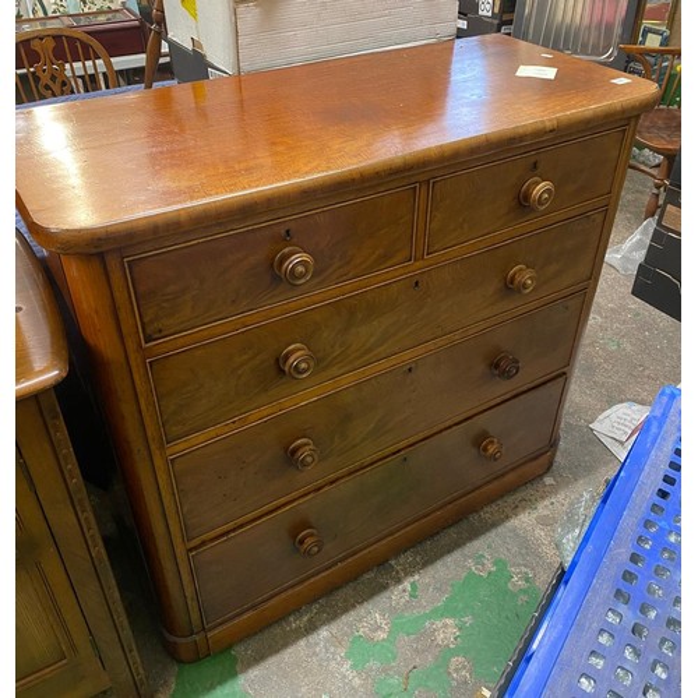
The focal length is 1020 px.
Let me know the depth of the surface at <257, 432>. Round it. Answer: approximately 201 centimeters
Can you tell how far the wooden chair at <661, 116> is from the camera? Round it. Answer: approximately 358 centimeters
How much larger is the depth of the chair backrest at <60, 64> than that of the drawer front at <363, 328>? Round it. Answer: approximately 132 centimeters
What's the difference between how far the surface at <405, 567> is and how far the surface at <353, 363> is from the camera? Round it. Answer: approximately 36 centimeters
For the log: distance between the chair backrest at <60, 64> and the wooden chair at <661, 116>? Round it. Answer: approximately 205 centimeters
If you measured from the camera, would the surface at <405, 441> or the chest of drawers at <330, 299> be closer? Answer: the chest of drawers at <330, 299>
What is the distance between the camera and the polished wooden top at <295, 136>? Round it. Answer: approximately 193 centimeters
